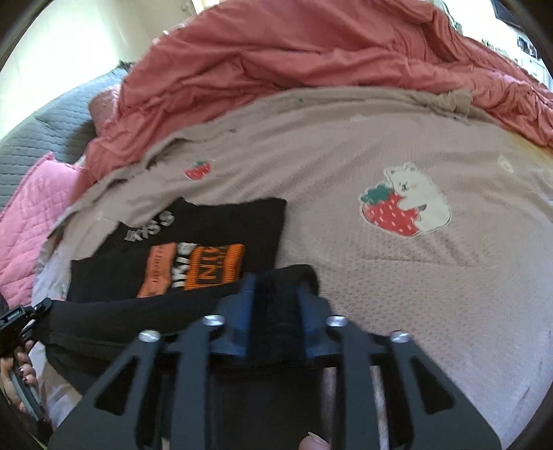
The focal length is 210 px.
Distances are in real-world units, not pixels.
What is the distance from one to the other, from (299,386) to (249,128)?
392mm

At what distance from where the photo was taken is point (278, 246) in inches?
7.24

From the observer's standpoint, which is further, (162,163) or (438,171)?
(162,163)

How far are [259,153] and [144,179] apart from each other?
0.278 m

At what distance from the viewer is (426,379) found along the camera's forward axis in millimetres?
45

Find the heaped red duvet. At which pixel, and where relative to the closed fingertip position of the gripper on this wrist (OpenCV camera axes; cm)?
(310, 52), offset (7.8, -42.2, 21.4)

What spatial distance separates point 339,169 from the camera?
0.766 ft

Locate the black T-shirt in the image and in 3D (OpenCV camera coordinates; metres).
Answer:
(208, 242), at (-0.065, 0.014, 0.202)

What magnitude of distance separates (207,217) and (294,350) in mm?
183

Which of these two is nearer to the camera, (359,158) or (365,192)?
(365,192)

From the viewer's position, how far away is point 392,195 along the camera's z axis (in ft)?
0.611

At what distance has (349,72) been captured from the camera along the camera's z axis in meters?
0.317

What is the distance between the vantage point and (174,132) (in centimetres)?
44.3

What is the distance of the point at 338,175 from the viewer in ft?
0.748

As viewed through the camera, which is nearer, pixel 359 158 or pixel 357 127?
pixel 359 158

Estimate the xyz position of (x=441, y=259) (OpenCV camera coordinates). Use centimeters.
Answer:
(13.6, 2.6, 13.1)

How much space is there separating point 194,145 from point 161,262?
293 millimetres

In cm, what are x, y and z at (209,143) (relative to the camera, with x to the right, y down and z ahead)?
(-13.1, -17.0, 39.2)

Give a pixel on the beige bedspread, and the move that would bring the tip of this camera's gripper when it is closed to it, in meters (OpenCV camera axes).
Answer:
[380,145], offset (0.139, -0.144, 0.111)

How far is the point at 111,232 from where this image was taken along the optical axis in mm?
279

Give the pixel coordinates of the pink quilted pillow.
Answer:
(30, 208)
